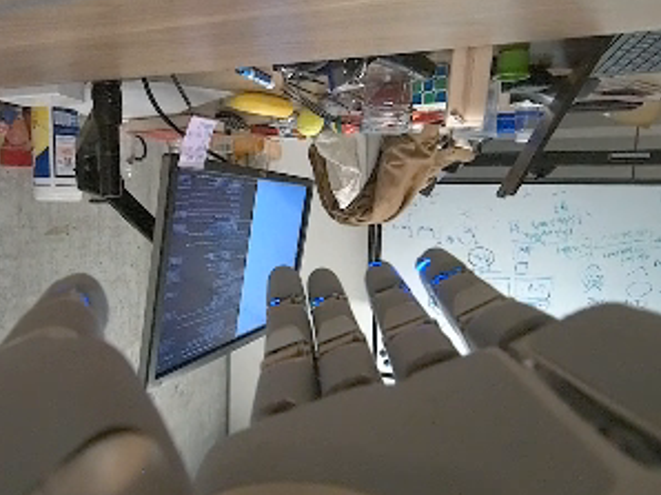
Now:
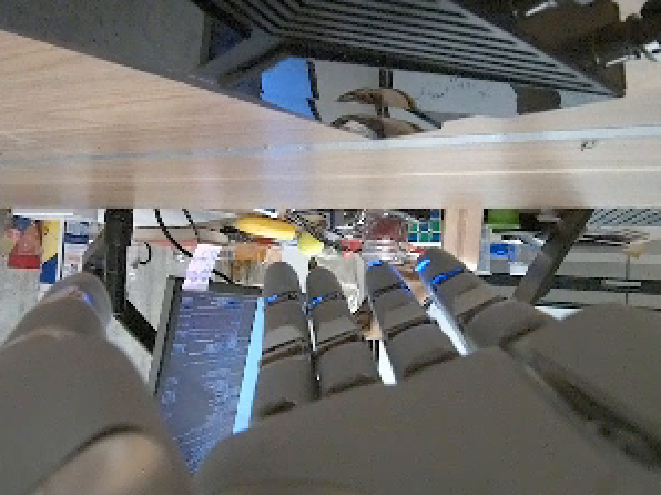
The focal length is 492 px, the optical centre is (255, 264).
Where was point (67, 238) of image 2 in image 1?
[57, 130]
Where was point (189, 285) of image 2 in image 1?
[185, 162]
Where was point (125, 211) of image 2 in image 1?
[112, 85]
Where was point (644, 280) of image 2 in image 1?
[653, 150]
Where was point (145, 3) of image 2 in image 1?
out of view
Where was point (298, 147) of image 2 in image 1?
out of view
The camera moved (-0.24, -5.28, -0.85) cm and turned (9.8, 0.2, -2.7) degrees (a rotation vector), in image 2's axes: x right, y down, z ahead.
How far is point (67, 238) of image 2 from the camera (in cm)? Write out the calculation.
In image 1: (57, 130)
Lens distortion: small, but non-square pixels can throw off triangulation
Depth by eye ≈ 117.6 cm
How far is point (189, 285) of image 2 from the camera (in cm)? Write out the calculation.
In image 1: (185, 162)
Lens distortion: small, but non-square pixels can throw off triangulation
Depth by eye ≈ 82.5 cm
